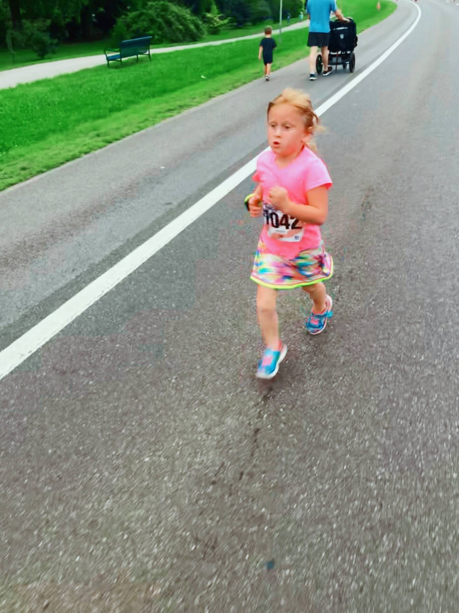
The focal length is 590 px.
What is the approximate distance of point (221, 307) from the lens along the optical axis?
405 cm

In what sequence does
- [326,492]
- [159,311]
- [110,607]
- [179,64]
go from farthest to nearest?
[179,64], [159,311], [326,492], [110,607]

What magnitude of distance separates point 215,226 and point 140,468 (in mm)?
3157

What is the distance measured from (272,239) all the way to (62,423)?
145 cm

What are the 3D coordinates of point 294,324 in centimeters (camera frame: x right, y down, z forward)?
(42, 12, 382)

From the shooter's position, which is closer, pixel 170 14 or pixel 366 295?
pixel 366 295

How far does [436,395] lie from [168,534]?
1561 mm

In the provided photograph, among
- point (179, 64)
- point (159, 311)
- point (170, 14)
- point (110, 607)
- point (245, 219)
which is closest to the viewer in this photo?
point (110, 607)

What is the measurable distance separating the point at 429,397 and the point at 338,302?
115cm

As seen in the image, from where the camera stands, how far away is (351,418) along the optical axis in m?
2.92

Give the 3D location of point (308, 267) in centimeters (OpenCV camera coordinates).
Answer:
(43, -21, 323)

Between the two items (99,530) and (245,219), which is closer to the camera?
(99,530)

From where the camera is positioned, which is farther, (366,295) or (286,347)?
(366,295)

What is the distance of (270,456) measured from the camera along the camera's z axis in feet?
8.88

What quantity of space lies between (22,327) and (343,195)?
367 cm

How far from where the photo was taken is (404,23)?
33.5m

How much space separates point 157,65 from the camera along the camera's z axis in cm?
1862

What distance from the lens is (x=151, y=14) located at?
3216cm

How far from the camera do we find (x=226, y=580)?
2139 millimetres

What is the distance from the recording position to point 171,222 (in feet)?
18.4

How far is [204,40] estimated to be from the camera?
1243 inches

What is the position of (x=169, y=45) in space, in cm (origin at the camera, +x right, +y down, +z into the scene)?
(-292, -1260, 2859)

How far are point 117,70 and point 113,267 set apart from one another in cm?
1623
